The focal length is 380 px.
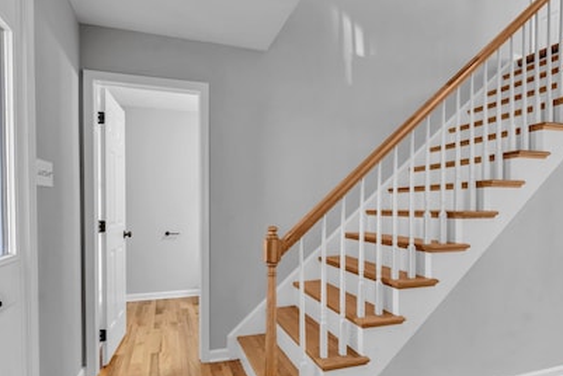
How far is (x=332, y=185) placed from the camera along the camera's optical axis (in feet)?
10.6

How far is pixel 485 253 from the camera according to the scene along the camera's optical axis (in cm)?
237

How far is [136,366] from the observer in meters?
2.79

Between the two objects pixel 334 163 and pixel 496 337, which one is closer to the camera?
pixel 496 337

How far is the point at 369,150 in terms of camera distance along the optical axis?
3.34 m

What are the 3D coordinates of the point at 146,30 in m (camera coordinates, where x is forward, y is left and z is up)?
(2.79, 0.94, 1.10)

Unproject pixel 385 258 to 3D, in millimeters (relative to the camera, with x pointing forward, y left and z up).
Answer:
(2589, -713, -490)

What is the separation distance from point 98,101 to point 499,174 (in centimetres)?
279

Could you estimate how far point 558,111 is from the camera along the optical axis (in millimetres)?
2673

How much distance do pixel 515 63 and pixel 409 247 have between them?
8.99ft

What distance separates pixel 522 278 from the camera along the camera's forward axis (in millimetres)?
2497

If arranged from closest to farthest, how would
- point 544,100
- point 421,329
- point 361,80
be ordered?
point 421,329, point 544,100, point 361,80

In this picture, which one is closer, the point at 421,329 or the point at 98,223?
the point at 421,329

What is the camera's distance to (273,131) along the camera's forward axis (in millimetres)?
3104

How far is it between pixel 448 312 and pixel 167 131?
394cm

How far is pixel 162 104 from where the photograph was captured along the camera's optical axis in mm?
4732

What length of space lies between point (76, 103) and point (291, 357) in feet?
7.17

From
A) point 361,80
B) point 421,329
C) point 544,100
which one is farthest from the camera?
point 361,80

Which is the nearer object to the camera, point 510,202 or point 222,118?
point 510,202

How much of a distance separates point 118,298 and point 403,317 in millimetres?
2310

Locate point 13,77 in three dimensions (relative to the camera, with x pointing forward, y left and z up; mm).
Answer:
(1612, 1083, 441)

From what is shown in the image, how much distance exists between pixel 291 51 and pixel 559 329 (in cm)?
287

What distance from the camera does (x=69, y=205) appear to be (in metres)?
2.38
